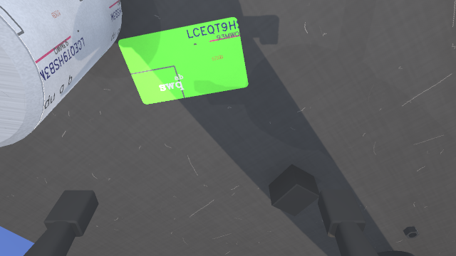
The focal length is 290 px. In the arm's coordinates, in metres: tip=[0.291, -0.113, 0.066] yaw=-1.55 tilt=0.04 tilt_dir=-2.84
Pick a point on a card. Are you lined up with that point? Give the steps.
Card: at (187, 60)
Spot straight below the gripper: (217, 55)
Gap right in the image ≈ -0.023 m
Gap up in the image ≈ -0.004 m
Image right, in the arm's axes = (cos(yaw), sin(yaw)) = (cos(-1.55), sin(-1.55)) = (0.021, -1.000)
Image up, in the arm's axes = (-sin(yaw), cos(yaw)) = (1.000, 0.021)
Move = gap right * image right + gap up * image up = -0.023 * (0.021, -1.000) + (-0.004) * (1.000, 0.021) = (-0.004, 0.023) m
New position = tip + move = (0.291, -0.113) + (-0.004, 0.023) = (0.287, -0.090) m
Distance to move = sqrt((-0.004)^2 + 0.023^2) = 0.023 m
Lined up (within 0.02 m)? 0.023 >= 0.02, so no
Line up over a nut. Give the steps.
Nut: at (411, 232)
Spot straight below the gripper: (217, 55)
Gap right in the image ≈ 0.208 m
Gap up in the image ≈ -0.209 m
Image right, in the arm's axes = (cos(yaw), sin(yaw)) = (cos(-1.55), sin(-1.55)) = (0.021, -1.000)
Image up, in the arm's axes = (-sin(yaw), cos(yaw)) = (1.000, 0.021)
Move = gap right * image right + gap up * image up = 0.208 * (0.021, -1.000) + (-0.209) * (1.000, 0.021) = (-0.205, -0.212) m
New position = tip + move = (0.291, -0.113) + (-0.205, -0.212) = (0.086, -0.325) m
Distance to move = sqrt((-0.205)^2 + (-0.212)^2) = 0.295 m
Already lined up (within 0.02 m)? 0.295 >= 0.02, so no
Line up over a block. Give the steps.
Block: at (293, 190)
Spot straight below the gripper: (217, 55)
Gap right in the image ≈ 0.064 m
Gap up in the image ≈ -0.116 m
Image right, in the arm's axes = (cos(yaw), sin(yaw)) = (cos(-1.55), sin(-1.55)) = (0.021, -1.000)
Image up, in the arm's axes = (-sin(yaw), cos(yaw)) = (1.000, 0.021)
Move = gap right * image right + gap up * image up = 0.064 * (0.021, -1.000) + (-0.116) * (1.000, 0.021) = (-0.115, -0.066) m
New position = tip + move = (0.291, -0.113) + (-0.115, -0.066) = (0.176, -0.179) m
Distance to move = sqrt((-0.115)^2 + (-0.066)^2) = 0.133 m
Already lined up (within 0.02 m)? 0.133 >= 0.02, so no
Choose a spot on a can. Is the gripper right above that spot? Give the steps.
Can: at (48, 55)
Spot straight below the gripper: (217, 55)
Gap right in the image ≈ -0.061 m
Gap up in the image ≈ 0.039 m
Image right, in the arm's axes = (cos(yaw), sin(yaw)) = (cos(-1.55), sin(-1.55)) = (0.021, -1.000)
Image up, in the arm's axes = (-sin(yaw), cos(yaw)) = (1.000, 0.021)
Move = gap right * image right + gap up * image up = -0.061 * (0.021, -1.000) + 0.039 * (1.000, 0.021) = (0.038, 0.062) m
New position = tip + move = (0.291, -0.113) + (0.038, 0.062) = (0.329, -0.051) m
Distance to move = sqrt(0.038^2 + 0.062^2) = 0.073 m
Lined up (within 0.02 m)? 0.073 >= 0.02, so no
